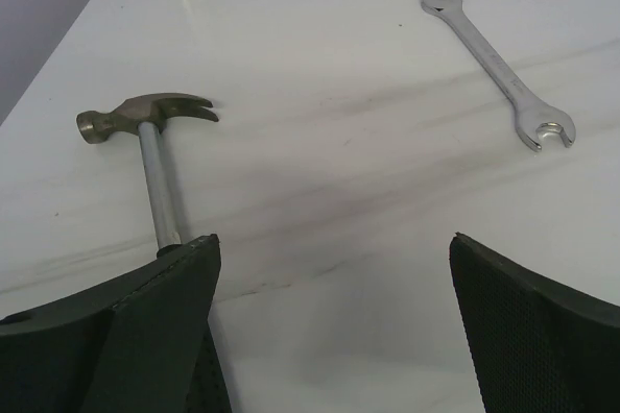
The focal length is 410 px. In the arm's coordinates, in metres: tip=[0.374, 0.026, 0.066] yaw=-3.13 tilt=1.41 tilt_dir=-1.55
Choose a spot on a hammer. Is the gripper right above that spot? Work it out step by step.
Hammer: pixel (150, 139)
Spot straight below the gripper: (324, 289)
Offset right in the image ~ -0.103 m
Offset up in the image ~ 0.088 m
Image right, in the arm's axes = (cos(yaw), sin(yaw)) = (cos(-3.13), sin(-3.13)) = (-1.000, -0.012)
Image up, in the arm's axes = (-sin(yaw), cos(yaw)) = (0.012, -1.000)
Move = offset right * image right + offset up * image up = -0.103 * (-1.000, -0.012) + 0.088 * (0.012, -1.000) = (0.104, -0.087) m
Goal = tip + move = (0.374, 0.026) + (0.104, -0.087) = (0.478, -0.061) m
Length of the move = sqrt(0.104**2 + (-0.087)**2) = 0.136 m
Lined up (within 0.02 m)? 0.136 >= 0.02, so no
